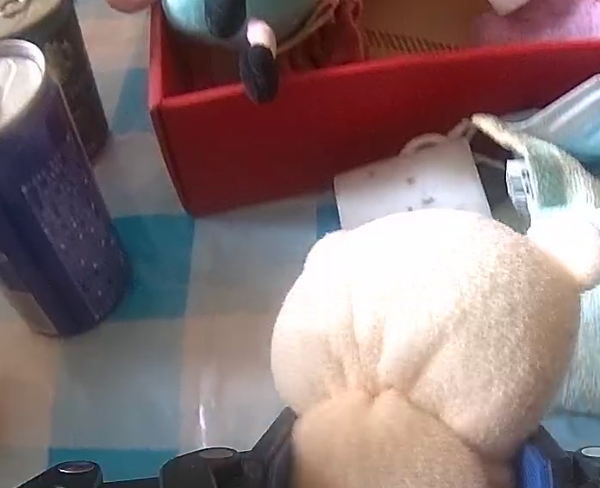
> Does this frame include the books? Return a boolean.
false
> Give me the range from the camera to point (x=227, y=441).
roughly 0.228 metres
> What's the distance between point (x=321, y=197) and point (x=187, y=8)?
roughly 0.103 metres
> which one closer to camera, point (x=451, y=289) or the red box seen at (x=328, y=134)? It may not be in the frame, in which case answer "NOT_FOUND".
point (x=451, y=289)
> cream plush bear visible? Return a boolean.
true
